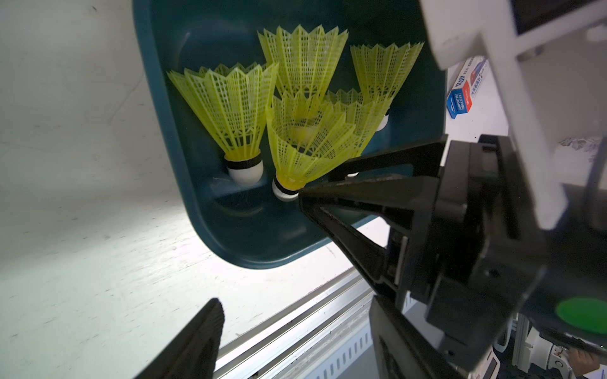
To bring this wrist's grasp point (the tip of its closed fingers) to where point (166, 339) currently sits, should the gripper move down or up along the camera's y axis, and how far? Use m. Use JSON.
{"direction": "down", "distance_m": 0.060}

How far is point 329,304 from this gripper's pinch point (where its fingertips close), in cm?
18.5

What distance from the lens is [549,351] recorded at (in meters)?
0.901

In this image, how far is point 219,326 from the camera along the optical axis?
0.090m

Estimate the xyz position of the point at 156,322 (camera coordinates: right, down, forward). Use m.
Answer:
(-0.106, 0.095, 0.158)

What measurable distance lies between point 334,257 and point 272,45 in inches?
8.17

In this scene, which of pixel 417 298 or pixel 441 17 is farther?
pixel 417 298

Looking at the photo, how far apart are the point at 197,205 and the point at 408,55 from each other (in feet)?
0.669

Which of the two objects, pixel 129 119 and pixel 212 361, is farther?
pixel 129 119

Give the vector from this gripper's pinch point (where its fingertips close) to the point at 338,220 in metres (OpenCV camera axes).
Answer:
(0.024, -0.031, 0.036)

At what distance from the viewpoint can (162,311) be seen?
159 mm

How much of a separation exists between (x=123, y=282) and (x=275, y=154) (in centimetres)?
13.1

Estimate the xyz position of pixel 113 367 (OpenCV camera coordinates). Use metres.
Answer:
(-0.130, 0.118, 0.148)

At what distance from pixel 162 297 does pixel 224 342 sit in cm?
7.1

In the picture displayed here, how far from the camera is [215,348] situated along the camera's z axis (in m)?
0.086

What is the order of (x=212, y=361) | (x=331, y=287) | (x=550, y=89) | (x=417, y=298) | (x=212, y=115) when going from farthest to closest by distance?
(x=331, y=287)
(x=212, y=115)
(x=417, y=298)
(x=212, y=361)
(x=550, y=89)

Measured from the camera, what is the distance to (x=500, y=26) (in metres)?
0.061

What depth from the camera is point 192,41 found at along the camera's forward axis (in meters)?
0.142

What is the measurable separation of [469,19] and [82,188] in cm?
19.6

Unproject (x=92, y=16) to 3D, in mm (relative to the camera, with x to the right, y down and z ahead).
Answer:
(-115, -88, 118)

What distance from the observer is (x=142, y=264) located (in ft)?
0.484

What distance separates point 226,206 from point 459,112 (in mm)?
396

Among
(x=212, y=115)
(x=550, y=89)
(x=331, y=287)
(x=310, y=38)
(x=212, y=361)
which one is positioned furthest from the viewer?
(x=331, y=287)

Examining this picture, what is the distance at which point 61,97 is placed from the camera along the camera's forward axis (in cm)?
11.6

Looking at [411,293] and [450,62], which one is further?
[411,293]

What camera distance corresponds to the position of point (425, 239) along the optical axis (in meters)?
0.092

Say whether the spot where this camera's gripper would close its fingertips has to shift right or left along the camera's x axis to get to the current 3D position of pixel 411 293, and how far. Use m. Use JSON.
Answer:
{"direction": "right", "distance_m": 0.055}
